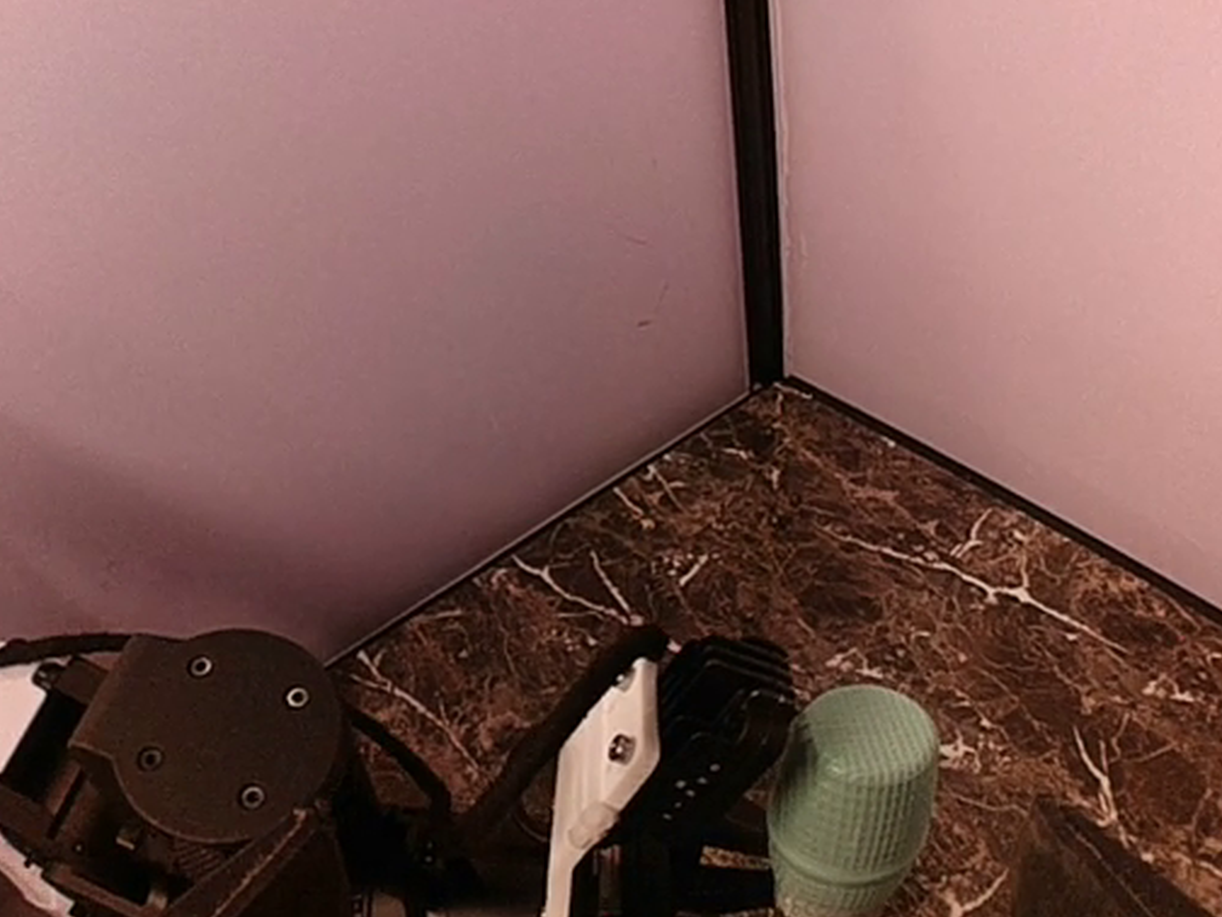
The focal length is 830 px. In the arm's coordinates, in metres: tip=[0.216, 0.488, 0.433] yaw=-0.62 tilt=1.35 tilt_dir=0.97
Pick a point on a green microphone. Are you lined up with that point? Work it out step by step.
Green microphone: at (854, 801)
Where the gripper would land if it went straight down: below the picture
Gap right in the picture ≈ 0.035 m
Gap up in the picture ≈ 0.051 m
Picture right, in the arm's axes = (cos(yaw), sin(yaw)) = (cos(-0.62), sin(-0.62)) = (0.814, -0.581)
Picture up, in the arm's axes = (-sin(yaw), cos(yaw)) = (0.581, 0.814)
Move = gap right × picture right + gap up × picture up = 0.035 × (0.814, -0.581) + 0.051 × (0.581, 0.814) = (0.058, 0.021) m
New position = tip + move = (0.216, 0.488) + (0.058, 0.021) = (0.274, 0.509) m
Length of the move = √(0.058² + 0.021²) = 0.062 m
Lined up (within 0.02 m)? 0.062 ≥ 0.02, so no
